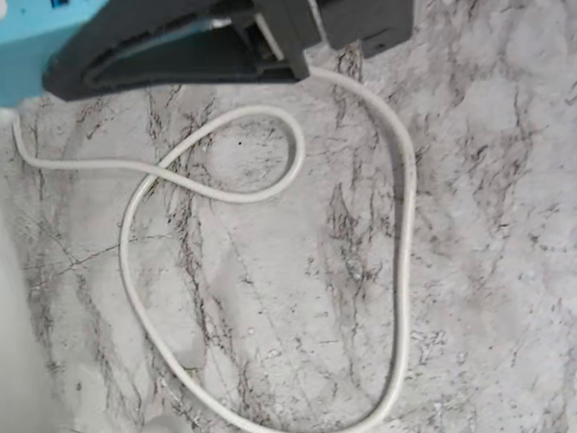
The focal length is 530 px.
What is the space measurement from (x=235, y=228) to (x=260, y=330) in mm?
76

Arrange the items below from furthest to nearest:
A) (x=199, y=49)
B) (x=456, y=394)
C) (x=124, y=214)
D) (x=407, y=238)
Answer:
(x=124, y=214)
(x=407, y=238)
(x=456, y=394)
(x=199, y=49)

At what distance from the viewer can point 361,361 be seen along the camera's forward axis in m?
0.385

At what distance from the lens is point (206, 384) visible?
0.391 m

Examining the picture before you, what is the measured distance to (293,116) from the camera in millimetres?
424

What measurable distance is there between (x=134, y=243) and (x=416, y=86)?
0.232 meters

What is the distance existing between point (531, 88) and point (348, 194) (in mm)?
125

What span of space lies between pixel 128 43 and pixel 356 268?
294 millimetres

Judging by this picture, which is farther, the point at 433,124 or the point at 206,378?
the point at 433,124

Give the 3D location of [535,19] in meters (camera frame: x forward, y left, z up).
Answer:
(0.430, -0.151, 0.119)

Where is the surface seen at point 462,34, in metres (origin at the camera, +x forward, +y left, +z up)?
(0.434, -0.110, 0.116)

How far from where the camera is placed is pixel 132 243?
425 millimetres

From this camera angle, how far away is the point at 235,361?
0.393 metres

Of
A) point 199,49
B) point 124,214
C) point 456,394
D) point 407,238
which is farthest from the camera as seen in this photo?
point 124,214

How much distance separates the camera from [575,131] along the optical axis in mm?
409

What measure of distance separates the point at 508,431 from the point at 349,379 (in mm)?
92

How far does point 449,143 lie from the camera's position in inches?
16.37

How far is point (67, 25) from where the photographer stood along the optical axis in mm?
128

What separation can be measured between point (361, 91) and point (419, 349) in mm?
171

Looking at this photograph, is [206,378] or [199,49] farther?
[206,378]

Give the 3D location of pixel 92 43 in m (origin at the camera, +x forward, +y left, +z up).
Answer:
(0.126, 0.048, 0.040)

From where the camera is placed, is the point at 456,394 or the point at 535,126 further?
the point at 535,126

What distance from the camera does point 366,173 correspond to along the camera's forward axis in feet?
1.369
